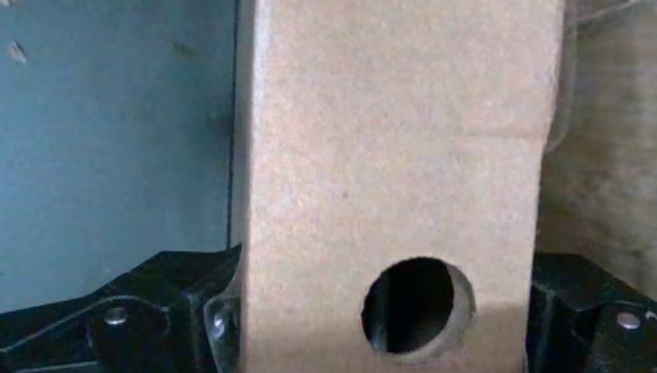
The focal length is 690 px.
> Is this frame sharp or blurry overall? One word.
Blurry
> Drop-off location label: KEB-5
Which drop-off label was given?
The drop-off label is KEB-5.
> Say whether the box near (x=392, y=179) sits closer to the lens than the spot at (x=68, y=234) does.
Yes.
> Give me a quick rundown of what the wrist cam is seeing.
A plain brown cardboard box with a round hole near its lower end fills the middle of the view, between two black gripper fingers. Behind it there's a blue-grey surface on the left and a brownish surface on the right.
